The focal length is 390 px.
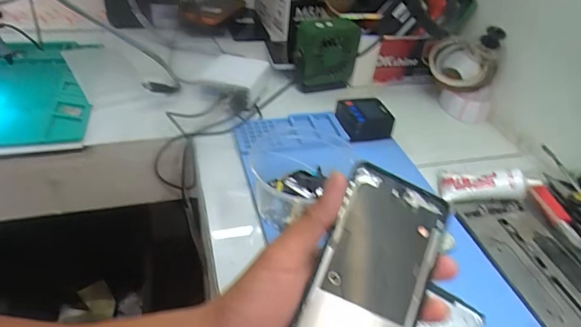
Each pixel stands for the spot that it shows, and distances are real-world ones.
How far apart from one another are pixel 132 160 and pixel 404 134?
465 millimetres

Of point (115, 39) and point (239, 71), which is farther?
point (239, 71)

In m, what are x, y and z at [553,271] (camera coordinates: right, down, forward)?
(0.263, 0.108, 0.395)

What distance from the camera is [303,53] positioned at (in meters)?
0.620

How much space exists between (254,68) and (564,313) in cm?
53.9

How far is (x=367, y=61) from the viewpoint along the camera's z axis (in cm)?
65.3

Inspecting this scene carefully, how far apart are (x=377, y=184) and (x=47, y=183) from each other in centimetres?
45.3

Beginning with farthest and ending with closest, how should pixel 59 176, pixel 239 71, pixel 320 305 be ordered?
1. pixel 239 71
2. pixel 59 176
3. pixel 320 305

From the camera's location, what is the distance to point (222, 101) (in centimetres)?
57.6

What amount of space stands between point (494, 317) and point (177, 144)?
40.5cm

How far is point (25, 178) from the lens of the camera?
498mm

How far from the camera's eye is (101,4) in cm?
70.8

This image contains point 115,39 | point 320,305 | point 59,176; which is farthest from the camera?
point 115,39

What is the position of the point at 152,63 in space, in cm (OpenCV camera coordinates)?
(-21.4, -15.6, 61.3)

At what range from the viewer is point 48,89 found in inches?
22.65

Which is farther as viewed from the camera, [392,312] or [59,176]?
[59,176]

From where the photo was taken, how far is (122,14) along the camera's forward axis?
0.732 m

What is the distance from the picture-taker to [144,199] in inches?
22.85

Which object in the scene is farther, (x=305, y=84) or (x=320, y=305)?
(x=305, y=84)

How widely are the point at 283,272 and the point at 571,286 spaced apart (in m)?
0.325

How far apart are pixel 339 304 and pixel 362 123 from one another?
341 mm

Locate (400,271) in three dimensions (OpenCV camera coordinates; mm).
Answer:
(70, 69, 250)

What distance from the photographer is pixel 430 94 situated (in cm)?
71.4
